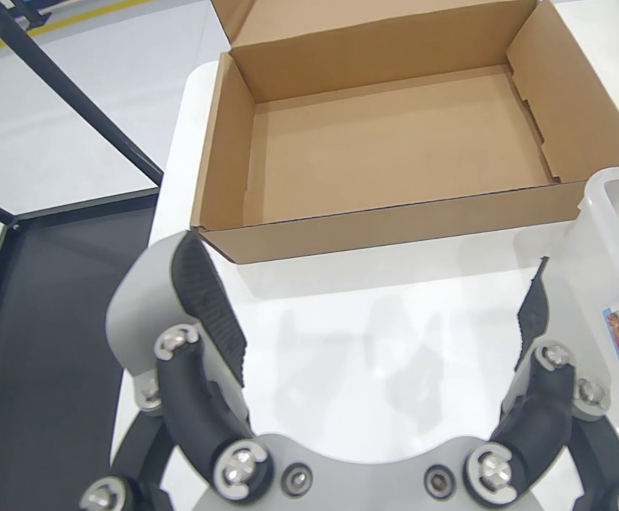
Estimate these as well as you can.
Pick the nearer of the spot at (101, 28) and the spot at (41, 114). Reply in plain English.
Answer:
The nearer to the camera, of the spot at (101, 28) and the spot at (41, 114), is the spot at (41, 114).
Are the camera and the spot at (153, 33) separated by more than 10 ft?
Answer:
nope
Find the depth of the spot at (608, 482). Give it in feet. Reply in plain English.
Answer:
Looking through the camera, the spot at (608, 482) is about 0.2 ft away.
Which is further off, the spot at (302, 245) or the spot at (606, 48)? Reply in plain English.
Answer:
Seen from the camera, of the spot at (302, 245) and the spot at (606, 48) the further one is the spot at (606, 48).
